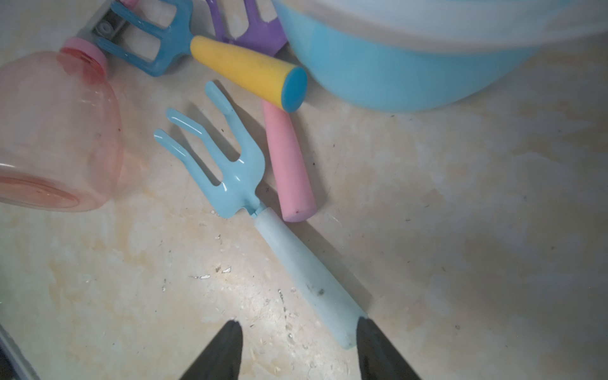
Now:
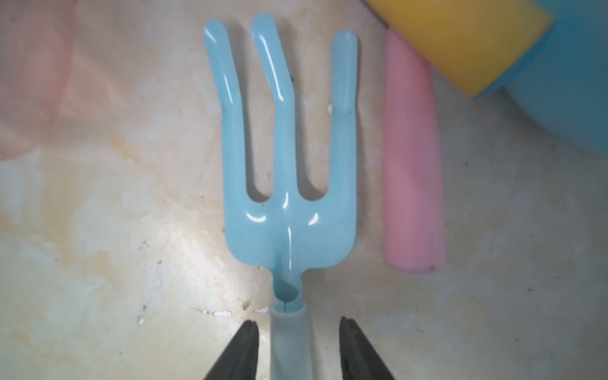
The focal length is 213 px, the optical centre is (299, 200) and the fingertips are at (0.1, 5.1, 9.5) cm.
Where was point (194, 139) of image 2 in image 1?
[179, 178]
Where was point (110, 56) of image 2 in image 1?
[139, 149]
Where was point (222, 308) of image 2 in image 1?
[204, 273]
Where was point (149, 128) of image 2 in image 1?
[158, 178]
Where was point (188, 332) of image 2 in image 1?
[188, 292]
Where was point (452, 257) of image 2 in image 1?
[340, 209]
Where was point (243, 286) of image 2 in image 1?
[214, 257]
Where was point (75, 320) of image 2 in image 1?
[133, 294]
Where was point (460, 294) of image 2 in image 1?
[352, 234]
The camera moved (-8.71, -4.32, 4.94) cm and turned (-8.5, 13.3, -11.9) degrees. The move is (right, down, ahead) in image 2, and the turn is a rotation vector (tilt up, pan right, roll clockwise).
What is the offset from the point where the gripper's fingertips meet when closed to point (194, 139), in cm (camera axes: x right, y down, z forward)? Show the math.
Match in image 1: (179, 178)
Lens distortion: small
Without the rotation = (179, 178) rotated by (8.5, -13.3, 11.9) degrees = (109, 102)
Shift in x = 109 - 194 = -85 px
Pixels from centre = 109 - 299 = -190 px
Depth = (focal length * move right - pixels from centre * move ahead) / shift = (213 * (-8.71) - (-190) * 4.94) / (-85) = (-1855.23 - (-938.6)) / (-85) = -916.63 / (-85) = 10.8 cm
Right of the camera: about -5.4 cm
Down from the camera: about -2.9 cm
From the fingertips = (right, down, depth) - fingertips = (-5.4, -2.9, 10.8) - (0.1, 5.1, 9.5) = (-5.5, -8.0, 1.3) cm
Would the fingertips close on that exact spot? no
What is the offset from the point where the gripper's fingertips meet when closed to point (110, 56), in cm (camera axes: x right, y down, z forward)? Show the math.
Match in image 1: (139, 149)
Lens distortion: small
Without the rotation = (139, 149) rotated by (8.5, -13.3, 11.9) degrees = (51, 47)
Shift in x = 51 - 110 = -59 px
Pixels from centre = 51 - 299 = -248 px
Depth = (focal length * move right - pixels from centre * move ahead) / shift = (213 * (-8.71) - (-248) * 4.94) / (-59) = (-1855.23 - (-1225.12)) / (-59) = -630.11 / (-59) = 10.7 cm
Right of the camera: about -9.5 cm
Down from the camera: about -6.8 cm
From the fingertips = (right, down, depth) - fingertips = (-9.5, -6.8, 10.7) - (0.1, 5.1, 9.5) = (-9.6, -11.9, 1.2) cm
Would the fingertips close on that exact spot? no
